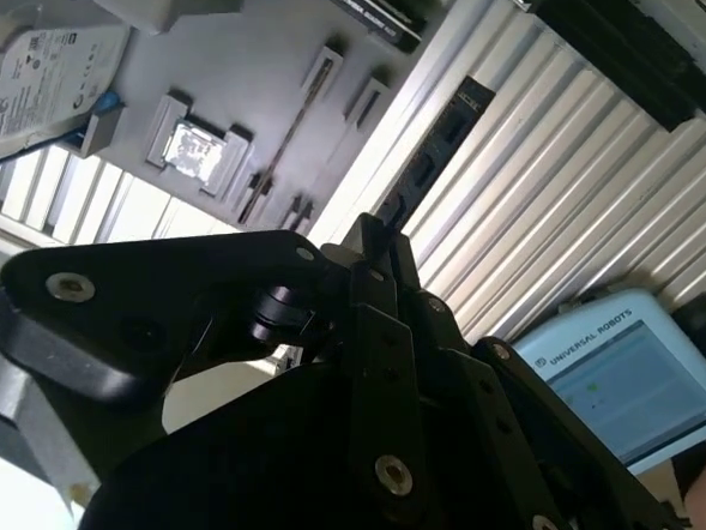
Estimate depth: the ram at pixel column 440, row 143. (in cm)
13.8 cm

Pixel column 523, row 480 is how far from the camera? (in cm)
7.0 cm

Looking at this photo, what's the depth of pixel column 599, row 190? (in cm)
36.8 cm

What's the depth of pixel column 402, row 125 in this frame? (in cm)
34.5 cm

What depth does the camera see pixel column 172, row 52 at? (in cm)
31.5 cm

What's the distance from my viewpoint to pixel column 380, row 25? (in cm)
24.5 cm

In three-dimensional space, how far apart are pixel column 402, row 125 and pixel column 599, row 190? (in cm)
16.6 cm

